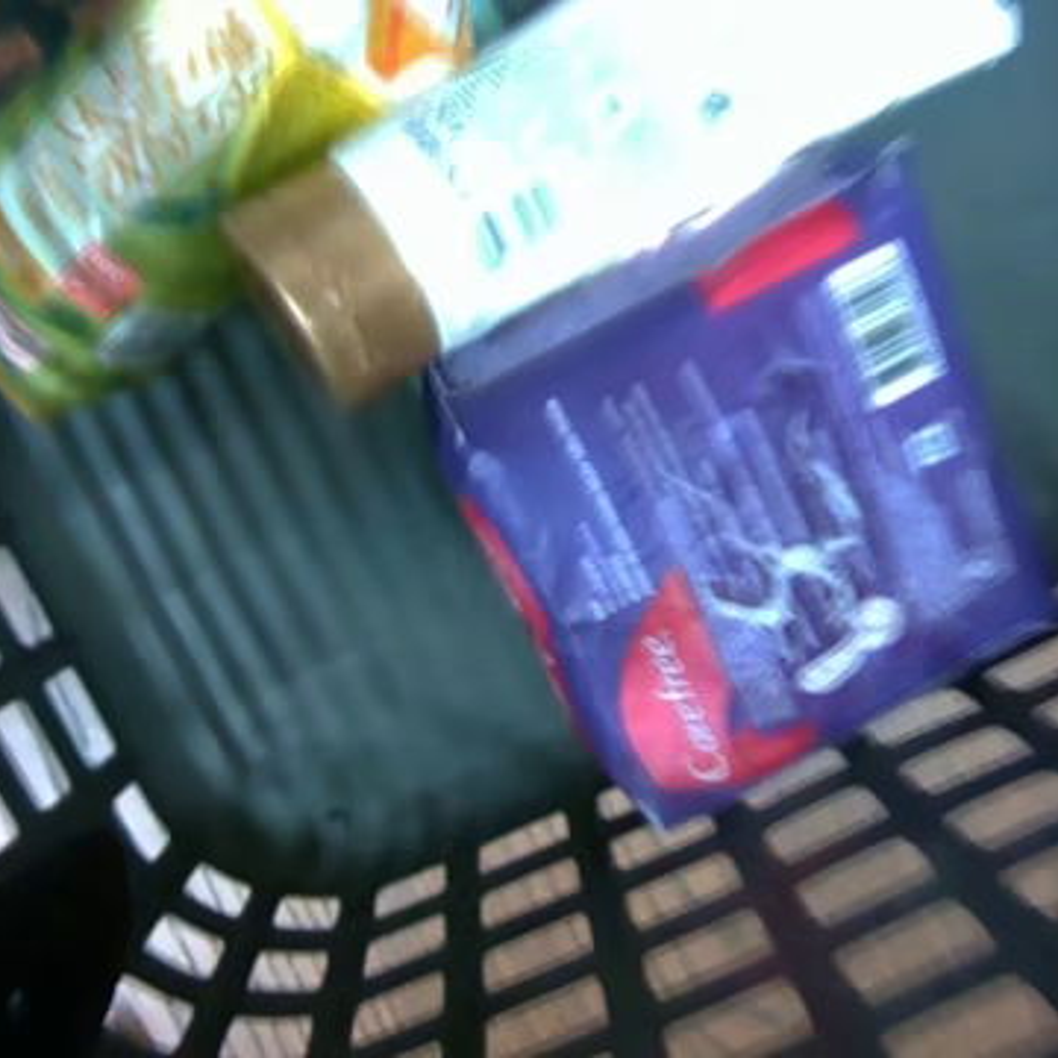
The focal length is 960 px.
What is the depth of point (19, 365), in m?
0.21
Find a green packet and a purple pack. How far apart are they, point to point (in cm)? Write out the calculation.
Green packet: pixel (60, 248), depth ≈ 19.5 cm
Purple pack: pixel (747, 515), depth ≈ 21.3 cm
Offset in the image plane ≈ 15.4 cm
Depth offset = 21.3 − 19.5 = 1.8 cm
Straight-line distance = √(offset in the image plane² + depth offset²) = √(15.4² + 1.8²) = 15.5 cm
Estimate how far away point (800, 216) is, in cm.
20.4
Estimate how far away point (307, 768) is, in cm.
27.4
